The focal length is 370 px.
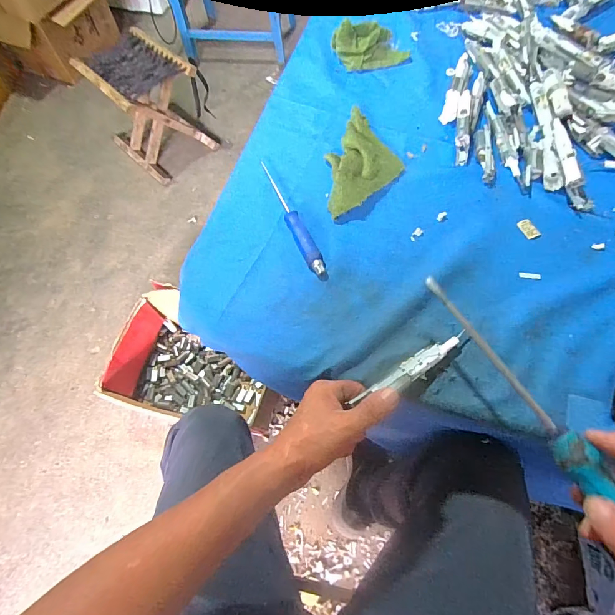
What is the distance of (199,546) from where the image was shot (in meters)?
0.27

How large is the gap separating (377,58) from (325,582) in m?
1.04

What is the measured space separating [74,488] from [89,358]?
1.106 feet

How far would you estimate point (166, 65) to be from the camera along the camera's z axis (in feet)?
3.82

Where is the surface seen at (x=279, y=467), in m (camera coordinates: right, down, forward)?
(-0.023, 0.130, 0.297)

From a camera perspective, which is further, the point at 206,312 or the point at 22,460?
the point at 22,460

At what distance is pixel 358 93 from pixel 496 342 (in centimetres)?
41.6

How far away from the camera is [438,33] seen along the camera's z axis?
61.2 cm

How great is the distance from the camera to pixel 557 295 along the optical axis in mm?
406

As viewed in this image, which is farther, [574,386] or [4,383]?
[4,383]

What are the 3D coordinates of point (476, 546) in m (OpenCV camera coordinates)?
(0.187, 0.264, 0.404)

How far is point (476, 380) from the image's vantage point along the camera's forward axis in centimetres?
36.3

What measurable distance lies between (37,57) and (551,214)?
1.97 metres

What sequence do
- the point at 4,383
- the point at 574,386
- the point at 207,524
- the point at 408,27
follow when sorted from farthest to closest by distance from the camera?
the point at 4,383
the point at 408,27
the point at 574,386
the point at 207,524

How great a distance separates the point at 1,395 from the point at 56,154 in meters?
0.97

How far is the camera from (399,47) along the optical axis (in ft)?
1.94

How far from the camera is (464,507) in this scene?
428 millimetres

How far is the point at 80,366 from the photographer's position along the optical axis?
40.77 inches

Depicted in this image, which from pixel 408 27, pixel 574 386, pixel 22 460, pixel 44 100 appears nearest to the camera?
pixel 574 386

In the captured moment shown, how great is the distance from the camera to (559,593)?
29.56 inches

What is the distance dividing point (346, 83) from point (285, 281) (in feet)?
1.15

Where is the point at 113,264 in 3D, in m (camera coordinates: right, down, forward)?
(-0.634, -0.141, 1.194)

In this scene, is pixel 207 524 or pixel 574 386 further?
pixel 574 386
